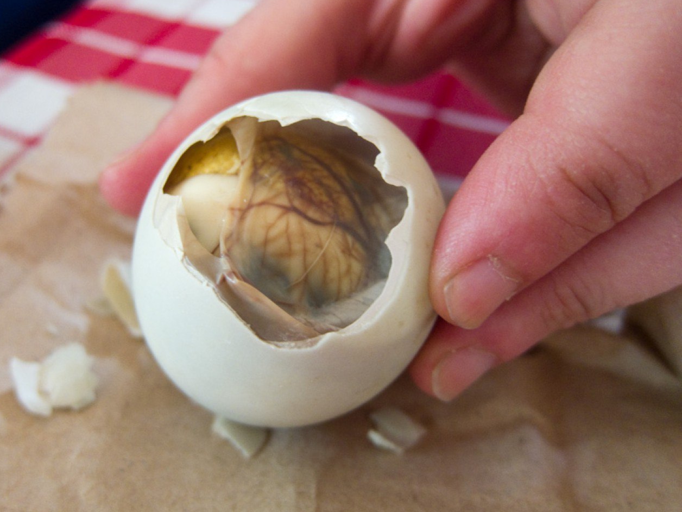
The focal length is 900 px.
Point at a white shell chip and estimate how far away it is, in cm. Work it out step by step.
Position in the image: (55, 380)
Opposite edges: (14, 388), (94, 373)
Size in the image = sqrt((94 - 14)**2 + (388 - 373)**2) = 81 px
Actual size ~ 1.4 cm
Depth = focal length * actual size / size in the image = 900 * 1.4 / 81 = 15.6 cm
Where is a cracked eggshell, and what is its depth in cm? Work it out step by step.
Position in the image: (292, 366)
Opposite edges: (186, 394), (421, 156)
Size in the image = sqrt((421 - 186)**2 + (394 - 156)**2) = 334 px
Actual size ~ 4.8 cm
Depth = focal length * actual size / size in the image = 900 * 4.8 / 334 = 12.9 cm
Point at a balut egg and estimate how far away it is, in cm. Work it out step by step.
Position in the image: (286, 257)
Opposite edges: (232, 419), (345, 98)
Size in the image = sqrt((345 - 232)**2 + (419 - 98)**2) = 340 px
Actual size ~ 5.0 cm
Depth = focal length * actual size / size in the image = 900 * 5.0 / 340 = 13.2 cm
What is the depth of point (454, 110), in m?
0.222
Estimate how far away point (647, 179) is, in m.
0.124
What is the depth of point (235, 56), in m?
0.170
